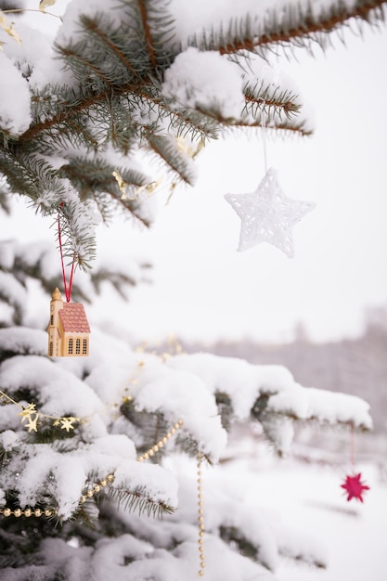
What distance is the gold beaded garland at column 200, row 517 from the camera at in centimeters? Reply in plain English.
Roughly 74.6 cm from the viewpoint.
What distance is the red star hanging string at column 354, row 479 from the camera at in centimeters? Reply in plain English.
Roughly 92.3 cm from the viewpoint.
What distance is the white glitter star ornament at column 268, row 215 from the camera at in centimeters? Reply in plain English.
Roughly 63.4 cm from the viewpoint.
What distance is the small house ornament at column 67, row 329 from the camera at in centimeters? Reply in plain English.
Roughly 61.8 cm from the viewpoint.
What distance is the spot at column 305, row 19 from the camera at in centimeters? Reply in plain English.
Roughly 42.9 cm from the viewpoint.
